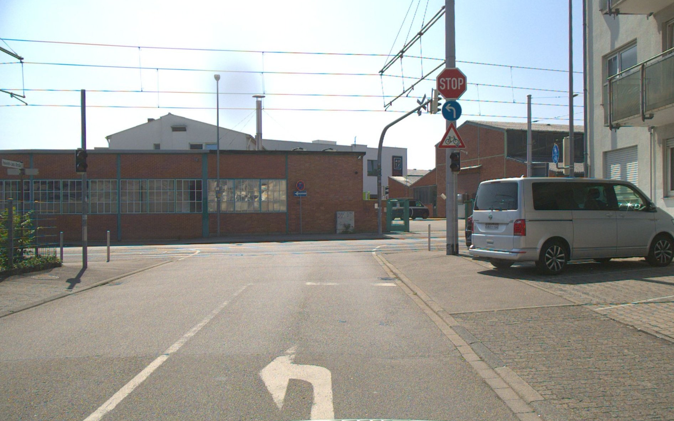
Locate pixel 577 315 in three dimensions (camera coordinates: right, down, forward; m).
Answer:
(3.25, 1.35, 7.74)

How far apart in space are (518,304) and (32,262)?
438 inches

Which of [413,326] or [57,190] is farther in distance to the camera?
[57,190]

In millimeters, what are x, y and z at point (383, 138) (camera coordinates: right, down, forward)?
(2886, -4255, 35725)

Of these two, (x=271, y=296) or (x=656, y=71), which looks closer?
(x=271, y=296)

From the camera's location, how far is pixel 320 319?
26.4 ft

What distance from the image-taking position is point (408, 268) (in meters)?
14.5

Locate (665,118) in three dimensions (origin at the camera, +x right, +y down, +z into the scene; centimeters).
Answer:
(770, -205, 1339)

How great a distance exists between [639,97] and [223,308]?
34.0ft

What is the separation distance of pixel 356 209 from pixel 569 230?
26.2m

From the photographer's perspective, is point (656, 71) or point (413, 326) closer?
point (413, 326)

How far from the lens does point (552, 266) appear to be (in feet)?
38.0

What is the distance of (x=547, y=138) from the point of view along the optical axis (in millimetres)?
49444

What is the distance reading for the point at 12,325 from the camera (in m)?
8.04

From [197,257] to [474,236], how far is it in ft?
34.0

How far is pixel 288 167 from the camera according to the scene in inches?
1439

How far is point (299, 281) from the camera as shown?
40.5ft

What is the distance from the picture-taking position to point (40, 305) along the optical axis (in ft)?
31.8

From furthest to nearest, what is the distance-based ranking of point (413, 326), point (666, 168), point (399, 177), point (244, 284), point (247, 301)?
point (399, 177) → point (666, 168) → point (244, 284) → point (247, 301) → point (413, 326)

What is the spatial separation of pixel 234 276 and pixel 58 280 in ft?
12.3

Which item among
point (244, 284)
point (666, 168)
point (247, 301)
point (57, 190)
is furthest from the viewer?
point (57, 190)

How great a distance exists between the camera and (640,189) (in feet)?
41.7

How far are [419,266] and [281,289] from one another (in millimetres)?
4821
